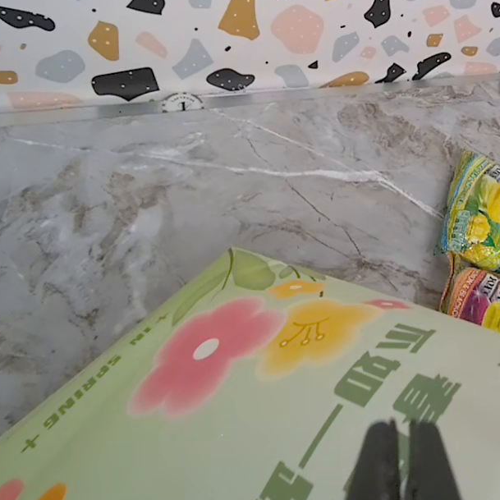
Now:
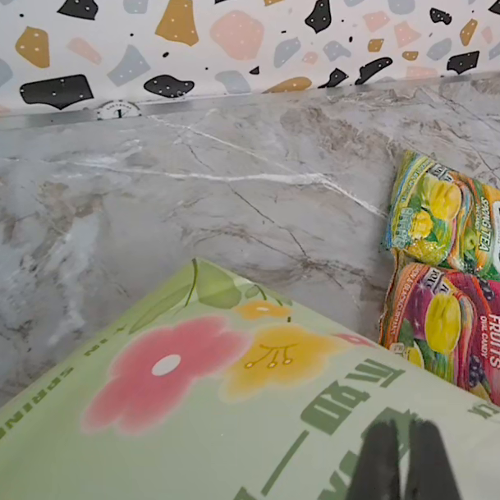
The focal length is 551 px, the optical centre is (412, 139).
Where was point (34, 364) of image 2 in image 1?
[98, 351]
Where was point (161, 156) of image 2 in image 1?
[222, 149]
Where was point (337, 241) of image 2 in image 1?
[392, 242]
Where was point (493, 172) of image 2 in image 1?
out of view
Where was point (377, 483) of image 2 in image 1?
on the gripper
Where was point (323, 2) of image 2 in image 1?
out of view
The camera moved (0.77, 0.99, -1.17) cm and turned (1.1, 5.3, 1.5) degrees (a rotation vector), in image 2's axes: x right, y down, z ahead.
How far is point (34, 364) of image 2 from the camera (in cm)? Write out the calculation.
Same point in image 1: (98, 351)
Lens distortion: small, but non-square pixels can throw off triangulation
Estimated depth ≈ 36.4 cm
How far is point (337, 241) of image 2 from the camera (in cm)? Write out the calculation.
Same point in image 1: (392, 242)
Lens distortion: small, but non-square pixels can throw off triangulation
Estimated depth ≈ 51.1 cm
